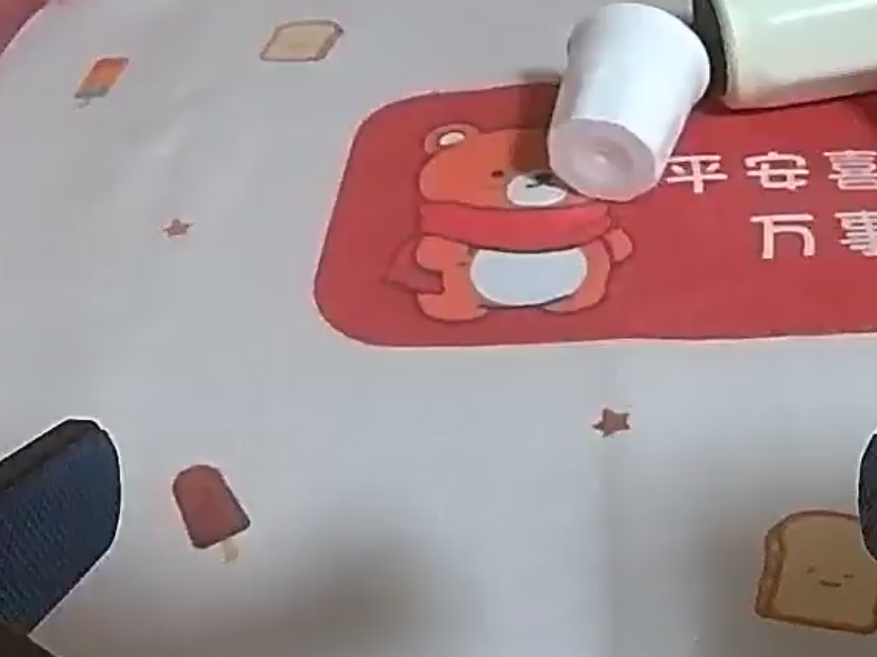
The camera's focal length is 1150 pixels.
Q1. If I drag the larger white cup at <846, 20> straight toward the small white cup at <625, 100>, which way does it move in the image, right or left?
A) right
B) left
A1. B

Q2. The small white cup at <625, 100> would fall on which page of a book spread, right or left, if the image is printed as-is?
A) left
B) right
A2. B

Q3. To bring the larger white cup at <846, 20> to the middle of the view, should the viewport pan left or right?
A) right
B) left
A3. A

